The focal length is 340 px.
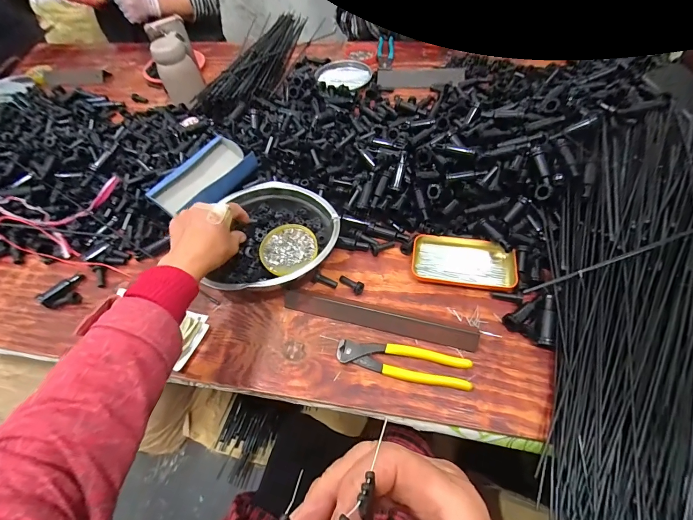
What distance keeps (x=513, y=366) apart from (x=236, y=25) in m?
2.132

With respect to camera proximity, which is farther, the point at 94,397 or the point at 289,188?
the point at 289,188

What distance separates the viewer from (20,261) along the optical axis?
58.5 cm

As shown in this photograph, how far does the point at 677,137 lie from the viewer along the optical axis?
0.499 meters

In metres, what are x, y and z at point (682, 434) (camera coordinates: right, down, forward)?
(0.345, 0.179, 0.344)

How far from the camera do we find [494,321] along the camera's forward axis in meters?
0.456

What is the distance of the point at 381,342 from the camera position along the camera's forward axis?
453mm

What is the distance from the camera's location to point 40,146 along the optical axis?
2.181 feet

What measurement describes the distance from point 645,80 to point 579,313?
52.0 cm

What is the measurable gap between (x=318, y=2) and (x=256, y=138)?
61.61 inches

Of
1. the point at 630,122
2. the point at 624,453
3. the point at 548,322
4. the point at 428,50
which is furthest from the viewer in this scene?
the point at 428,50

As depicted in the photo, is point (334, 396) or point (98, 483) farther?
point (334, 396)

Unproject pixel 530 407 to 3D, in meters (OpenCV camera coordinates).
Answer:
(0.217, 0.174, 0.395)

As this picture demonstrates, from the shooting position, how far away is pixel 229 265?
0.496 m

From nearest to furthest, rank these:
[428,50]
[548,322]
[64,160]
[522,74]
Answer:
[548,322], [64,160], [522,74], [428,50]

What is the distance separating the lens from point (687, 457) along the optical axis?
33.6 cm

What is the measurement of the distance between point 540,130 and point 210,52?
3.057 ft

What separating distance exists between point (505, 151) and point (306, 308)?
1.330 feet

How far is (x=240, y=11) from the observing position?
69.90 inches

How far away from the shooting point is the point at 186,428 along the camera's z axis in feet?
3.576

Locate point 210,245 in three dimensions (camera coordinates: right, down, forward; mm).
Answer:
(-166, -18, 410)

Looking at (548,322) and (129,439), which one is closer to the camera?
(129,439)

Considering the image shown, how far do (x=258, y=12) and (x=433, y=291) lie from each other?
1.952 meters
